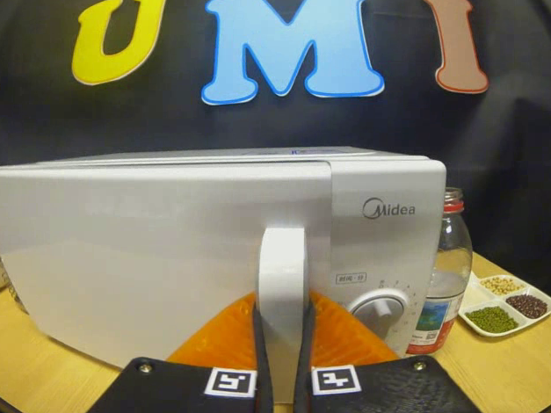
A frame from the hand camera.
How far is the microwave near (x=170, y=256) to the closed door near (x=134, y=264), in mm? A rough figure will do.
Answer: 26 mm
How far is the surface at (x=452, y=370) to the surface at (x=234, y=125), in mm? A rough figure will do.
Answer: 543 mm
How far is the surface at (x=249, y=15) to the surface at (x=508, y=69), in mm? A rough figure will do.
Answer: 578 mm
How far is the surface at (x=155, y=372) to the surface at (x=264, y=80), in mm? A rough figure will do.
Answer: 518 mm
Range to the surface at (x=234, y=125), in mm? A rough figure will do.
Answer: 506 mm
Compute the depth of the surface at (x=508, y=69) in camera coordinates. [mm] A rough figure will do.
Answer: 401 mm
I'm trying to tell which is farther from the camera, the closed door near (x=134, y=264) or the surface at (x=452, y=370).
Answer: The surface at (x=452, y=370)
